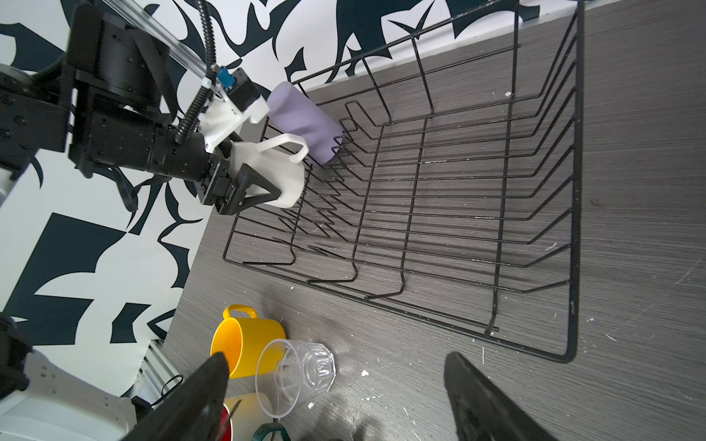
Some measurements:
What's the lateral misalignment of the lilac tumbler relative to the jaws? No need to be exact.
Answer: Left by 73 mm.
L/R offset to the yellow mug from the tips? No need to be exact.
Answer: Left by 140 mm.
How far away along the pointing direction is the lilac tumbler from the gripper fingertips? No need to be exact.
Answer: 350 mm.
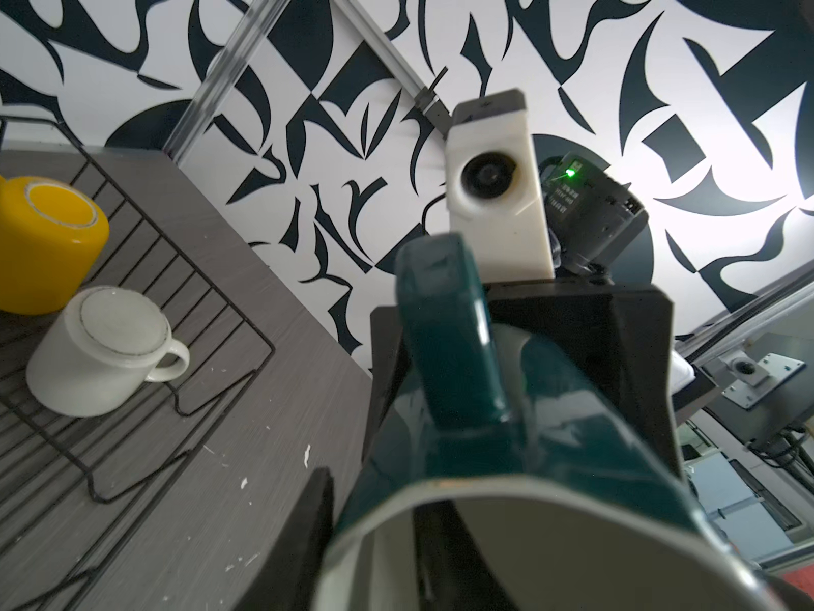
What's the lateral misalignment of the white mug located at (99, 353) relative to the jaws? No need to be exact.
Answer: Left by 215 mm.
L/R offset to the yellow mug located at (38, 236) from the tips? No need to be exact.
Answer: Left by 276 mm.
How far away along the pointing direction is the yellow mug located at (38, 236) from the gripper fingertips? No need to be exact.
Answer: 212 mm.
